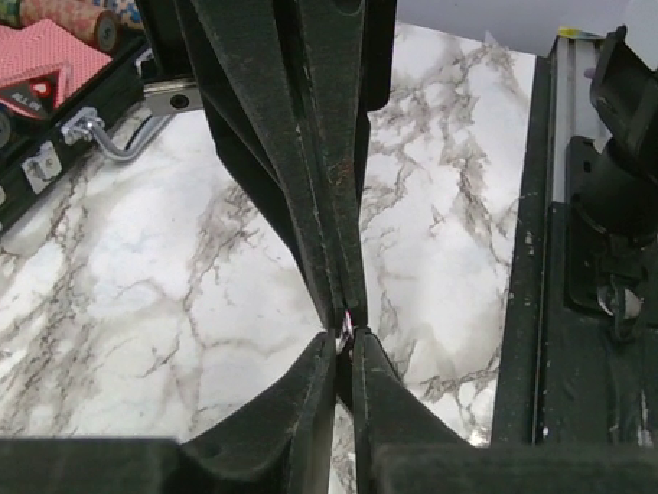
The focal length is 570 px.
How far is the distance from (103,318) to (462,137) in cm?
32.5

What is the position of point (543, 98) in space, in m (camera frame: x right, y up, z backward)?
(0.213, 0.147, -0.555)

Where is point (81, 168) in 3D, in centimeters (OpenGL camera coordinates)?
(-18.0, 5.7, -42.8)

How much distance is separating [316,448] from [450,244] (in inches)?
13.13

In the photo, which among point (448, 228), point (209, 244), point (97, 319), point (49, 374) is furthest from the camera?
point (448, 228)

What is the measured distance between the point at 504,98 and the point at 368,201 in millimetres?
210

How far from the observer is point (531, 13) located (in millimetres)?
637

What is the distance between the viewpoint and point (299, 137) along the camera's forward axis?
0.135 metres

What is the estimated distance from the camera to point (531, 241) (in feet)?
1.374

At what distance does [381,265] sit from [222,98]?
24.4 centimetres

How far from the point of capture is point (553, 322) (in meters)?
0.368

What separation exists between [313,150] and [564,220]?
354 mm

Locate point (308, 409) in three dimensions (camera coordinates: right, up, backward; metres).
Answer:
(-0.003, -0.027, -0.094)

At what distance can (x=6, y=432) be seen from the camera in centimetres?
29.3

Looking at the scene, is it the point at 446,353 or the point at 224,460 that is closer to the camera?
the point at 224,460

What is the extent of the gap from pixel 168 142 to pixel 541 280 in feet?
0.998

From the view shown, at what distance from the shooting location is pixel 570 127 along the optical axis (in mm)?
522

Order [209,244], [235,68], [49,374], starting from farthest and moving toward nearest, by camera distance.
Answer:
[209,244]
[49,374]
[235,68]

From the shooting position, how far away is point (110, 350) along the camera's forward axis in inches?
12.97

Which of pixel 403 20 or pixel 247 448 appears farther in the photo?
pixel 403 20

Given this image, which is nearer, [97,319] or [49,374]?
[49,374]

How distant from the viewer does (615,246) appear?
1.320 feet

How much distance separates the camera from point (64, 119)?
15.86 inches
